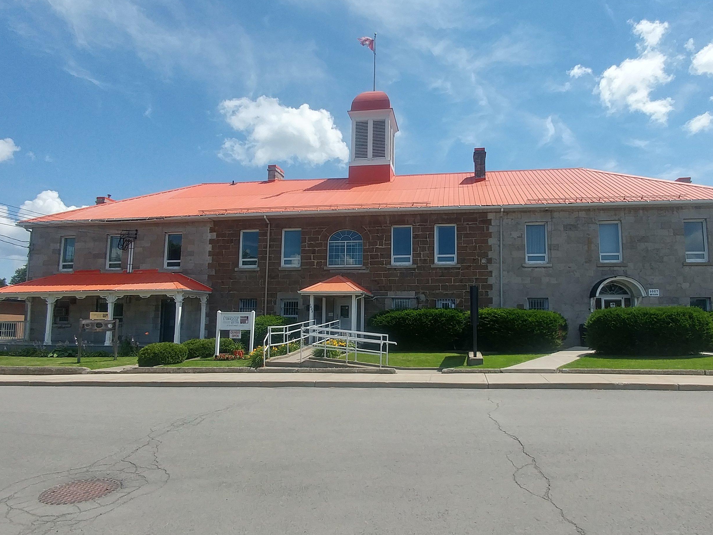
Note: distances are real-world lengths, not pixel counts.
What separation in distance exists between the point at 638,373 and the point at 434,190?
1558 centimetres

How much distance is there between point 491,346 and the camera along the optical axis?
19.5 m

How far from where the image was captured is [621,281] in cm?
2141

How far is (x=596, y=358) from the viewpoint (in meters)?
15.6

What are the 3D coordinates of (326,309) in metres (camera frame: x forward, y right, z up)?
(24.12, -1.27, -1.91)

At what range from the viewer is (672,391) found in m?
10.7

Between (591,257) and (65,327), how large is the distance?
81.7 ft

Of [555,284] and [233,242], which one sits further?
[233,242]

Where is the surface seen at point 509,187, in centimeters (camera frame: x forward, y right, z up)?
(2599, 773, 403)

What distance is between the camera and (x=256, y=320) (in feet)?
73.1

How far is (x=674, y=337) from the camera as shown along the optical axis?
51.7 feet

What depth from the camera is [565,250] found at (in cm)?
2234

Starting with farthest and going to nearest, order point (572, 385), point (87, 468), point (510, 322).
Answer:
point (510, 322) > point (572, 385) > point (87, 468)

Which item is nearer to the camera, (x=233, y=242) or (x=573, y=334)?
(x=573, y=334)

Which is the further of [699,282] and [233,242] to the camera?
[233,242]

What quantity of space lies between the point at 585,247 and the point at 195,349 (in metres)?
16.3

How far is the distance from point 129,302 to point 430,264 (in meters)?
14.4

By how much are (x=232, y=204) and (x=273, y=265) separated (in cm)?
477

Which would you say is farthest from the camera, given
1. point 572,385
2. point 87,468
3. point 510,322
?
point 510,322

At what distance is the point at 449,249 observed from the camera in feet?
78.2

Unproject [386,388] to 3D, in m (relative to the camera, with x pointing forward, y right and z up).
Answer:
(12.25, 0.72, -2.84)

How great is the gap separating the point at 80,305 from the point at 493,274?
65.0 feet

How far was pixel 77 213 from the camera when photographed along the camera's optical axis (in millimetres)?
29216
